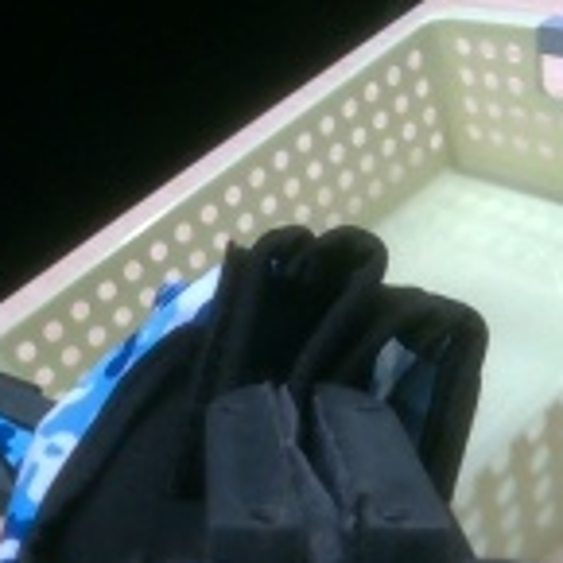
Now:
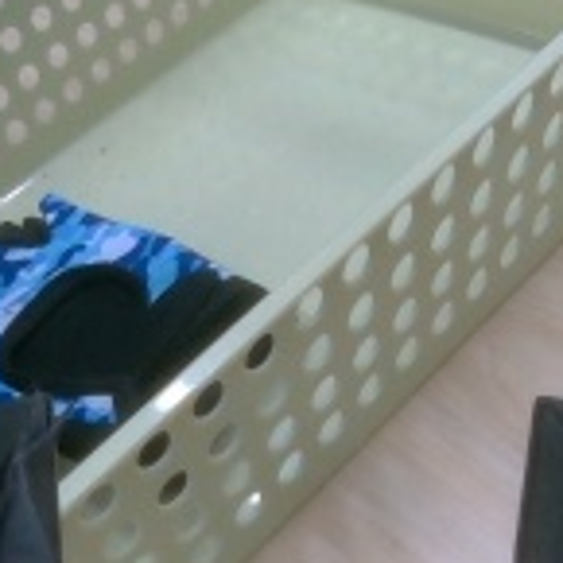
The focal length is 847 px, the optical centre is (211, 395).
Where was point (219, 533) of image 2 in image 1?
out of view
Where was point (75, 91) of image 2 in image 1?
hidden
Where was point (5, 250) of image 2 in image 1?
hidden
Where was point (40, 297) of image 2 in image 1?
hidden
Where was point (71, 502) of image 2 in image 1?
out of view
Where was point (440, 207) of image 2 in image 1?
out of view
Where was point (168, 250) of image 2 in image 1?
hidden
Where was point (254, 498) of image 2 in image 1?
out of view
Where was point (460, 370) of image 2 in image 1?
out of view
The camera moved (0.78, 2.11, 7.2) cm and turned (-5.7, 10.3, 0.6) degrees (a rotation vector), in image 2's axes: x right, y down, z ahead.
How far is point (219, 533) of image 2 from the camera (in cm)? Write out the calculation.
In image 1: out of view, so can't triangulate
Depth ≈ 20.1 cm
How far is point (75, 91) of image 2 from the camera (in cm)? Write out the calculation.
In image 1: hidden, so can't triangulate
Depth ≈ 34.5 cm
